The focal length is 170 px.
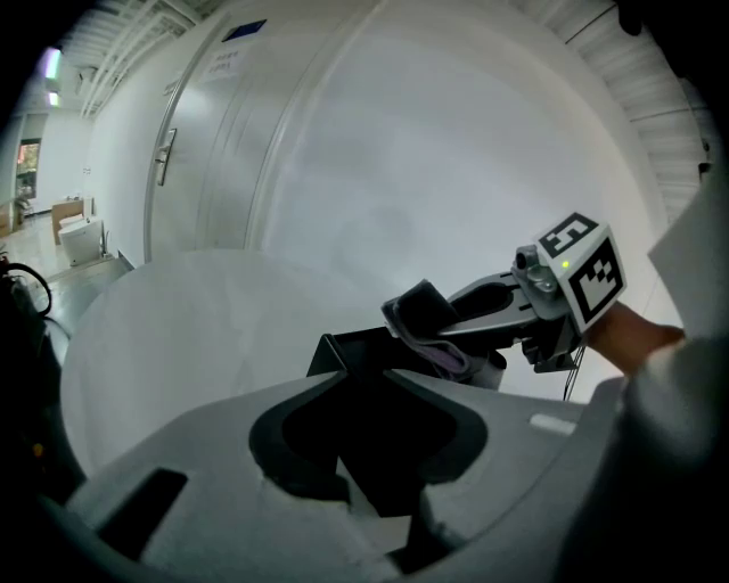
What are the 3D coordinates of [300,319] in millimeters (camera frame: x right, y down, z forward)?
(-104, 49, 268)

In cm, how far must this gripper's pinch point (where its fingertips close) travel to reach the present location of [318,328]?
17.8

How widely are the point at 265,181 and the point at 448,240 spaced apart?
0.664 m

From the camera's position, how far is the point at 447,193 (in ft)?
1.525

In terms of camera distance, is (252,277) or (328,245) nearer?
(252,277)

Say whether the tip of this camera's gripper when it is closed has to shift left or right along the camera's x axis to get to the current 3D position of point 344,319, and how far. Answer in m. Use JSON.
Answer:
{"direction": "left", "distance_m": 0.045}

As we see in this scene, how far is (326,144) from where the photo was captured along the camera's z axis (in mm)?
456

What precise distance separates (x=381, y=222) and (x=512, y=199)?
463 mm

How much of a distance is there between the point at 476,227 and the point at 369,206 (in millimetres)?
354

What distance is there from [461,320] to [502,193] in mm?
568

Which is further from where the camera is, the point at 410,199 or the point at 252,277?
the point at 410,199

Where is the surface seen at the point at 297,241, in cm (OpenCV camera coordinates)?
(-23.5, -16.8, 57.6)

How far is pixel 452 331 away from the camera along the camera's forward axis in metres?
0.155

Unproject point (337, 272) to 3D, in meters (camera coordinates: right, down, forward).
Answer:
(-0.093, -0.057, 0.594)

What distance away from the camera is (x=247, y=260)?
1.175 ft

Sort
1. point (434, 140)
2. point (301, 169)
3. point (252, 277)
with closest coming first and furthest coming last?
point (252, 277) < point (434, 140) < point (301, 169)

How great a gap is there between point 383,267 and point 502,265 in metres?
0.429

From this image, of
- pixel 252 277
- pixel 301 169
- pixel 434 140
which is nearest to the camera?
pixel 252 277

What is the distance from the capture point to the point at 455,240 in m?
0.507

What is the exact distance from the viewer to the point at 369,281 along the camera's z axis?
581mm

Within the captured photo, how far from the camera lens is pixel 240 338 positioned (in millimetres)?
186

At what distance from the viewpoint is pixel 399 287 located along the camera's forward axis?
58.0cm

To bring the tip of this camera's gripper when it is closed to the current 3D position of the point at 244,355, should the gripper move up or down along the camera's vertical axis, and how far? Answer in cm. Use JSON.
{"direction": "down", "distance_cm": 2.5}

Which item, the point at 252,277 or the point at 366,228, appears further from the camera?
the point at 366,228

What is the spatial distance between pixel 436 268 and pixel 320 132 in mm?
599

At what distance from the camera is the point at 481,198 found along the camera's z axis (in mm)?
454

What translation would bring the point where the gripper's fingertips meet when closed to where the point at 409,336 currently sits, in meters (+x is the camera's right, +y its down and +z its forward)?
(0.039, -0.004, 0.063)
